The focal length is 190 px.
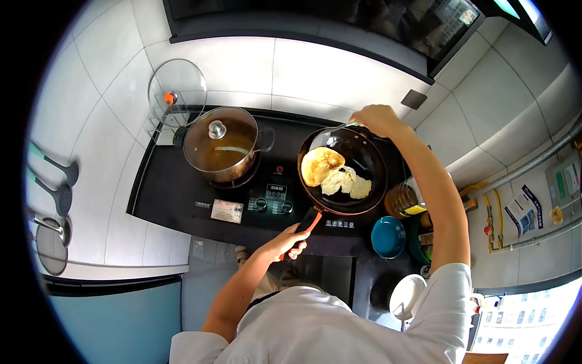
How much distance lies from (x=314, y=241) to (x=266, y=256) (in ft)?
0.966

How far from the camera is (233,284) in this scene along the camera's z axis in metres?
0.338

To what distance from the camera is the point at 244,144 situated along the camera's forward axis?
0.628 m

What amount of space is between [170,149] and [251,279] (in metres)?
0.773

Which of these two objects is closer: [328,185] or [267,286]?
[267,286]

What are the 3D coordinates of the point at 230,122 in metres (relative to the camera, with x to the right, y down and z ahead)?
(-0.284, -0.221, 0.580)

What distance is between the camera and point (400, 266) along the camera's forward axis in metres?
0.693

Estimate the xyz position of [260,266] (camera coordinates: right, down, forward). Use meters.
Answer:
(-0.118, 0.185, 0.385)

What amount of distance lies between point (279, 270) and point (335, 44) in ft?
5.223

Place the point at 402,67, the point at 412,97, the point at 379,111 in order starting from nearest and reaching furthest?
the point at 379,111 < the point at 402,67 < the point at 412,97

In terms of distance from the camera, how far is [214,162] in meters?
0.575

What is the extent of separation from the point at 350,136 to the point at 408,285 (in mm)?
631

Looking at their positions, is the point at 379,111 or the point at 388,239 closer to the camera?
the point at 379,111

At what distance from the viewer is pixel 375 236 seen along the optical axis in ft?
2.242

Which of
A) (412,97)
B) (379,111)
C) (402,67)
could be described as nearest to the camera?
(379,111)

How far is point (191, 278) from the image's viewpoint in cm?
118.6

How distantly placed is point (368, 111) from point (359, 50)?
0.758ft

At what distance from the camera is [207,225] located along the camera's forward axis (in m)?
0.614

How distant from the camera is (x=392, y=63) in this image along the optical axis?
0.442m

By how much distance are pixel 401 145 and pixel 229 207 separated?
0.601 metres

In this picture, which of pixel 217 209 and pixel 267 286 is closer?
pixel 267 286

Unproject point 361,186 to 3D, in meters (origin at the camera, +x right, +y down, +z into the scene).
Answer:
(0.183, 0.002, 0.670)

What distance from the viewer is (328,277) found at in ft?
3.530
